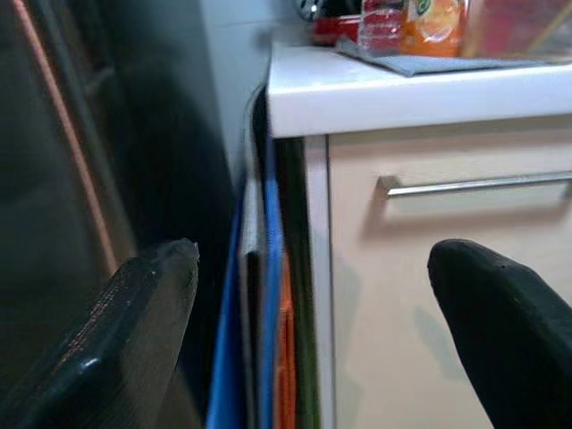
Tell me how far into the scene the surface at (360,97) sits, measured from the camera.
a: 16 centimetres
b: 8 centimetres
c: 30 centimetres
c
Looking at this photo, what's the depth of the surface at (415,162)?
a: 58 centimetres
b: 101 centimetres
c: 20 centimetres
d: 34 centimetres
d
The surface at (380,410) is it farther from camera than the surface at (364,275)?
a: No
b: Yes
b
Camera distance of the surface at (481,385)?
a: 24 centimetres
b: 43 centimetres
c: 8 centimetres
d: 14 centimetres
c
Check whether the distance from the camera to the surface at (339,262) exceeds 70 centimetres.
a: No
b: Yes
a
